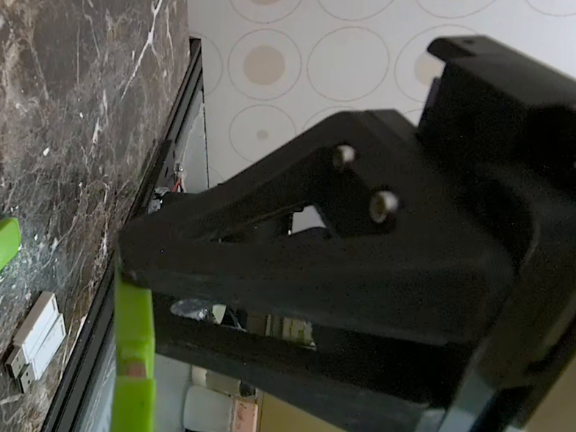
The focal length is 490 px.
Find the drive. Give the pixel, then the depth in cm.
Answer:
(134, 314), 10.8 cm

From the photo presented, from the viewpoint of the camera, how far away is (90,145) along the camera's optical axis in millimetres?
340

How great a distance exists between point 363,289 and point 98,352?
34.2cm

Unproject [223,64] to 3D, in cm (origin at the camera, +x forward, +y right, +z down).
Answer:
(73.6, -9.7, -20.9)

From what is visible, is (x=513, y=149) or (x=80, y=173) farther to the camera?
(x=80, y=173)

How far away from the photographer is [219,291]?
4.54 inches

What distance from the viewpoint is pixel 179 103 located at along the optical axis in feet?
2.010

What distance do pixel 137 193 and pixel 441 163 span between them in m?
0.380

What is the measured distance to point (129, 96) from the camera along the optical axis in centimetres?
42.2

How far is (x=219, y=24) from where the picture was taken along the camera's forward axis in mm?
698

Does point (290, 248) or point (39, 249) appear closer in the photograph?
point (290, 248)

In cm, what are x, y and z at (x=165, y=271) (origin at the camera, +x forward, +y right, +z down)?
(11.3, -2.8, 1.2)

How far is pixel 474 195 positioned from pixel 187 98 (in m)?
0.586

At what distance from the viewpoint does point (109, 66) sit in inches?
14.56

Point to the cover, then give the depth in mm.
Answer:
(131, 425), 88 mm

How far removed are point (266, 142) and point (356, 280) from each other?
724 mm

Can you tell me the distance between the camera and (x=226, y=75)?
74.7 cm

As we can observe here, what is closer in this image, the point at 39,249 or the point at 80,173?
the point at 39,249

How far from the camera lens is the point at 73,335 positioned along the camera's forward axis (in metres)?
0.339
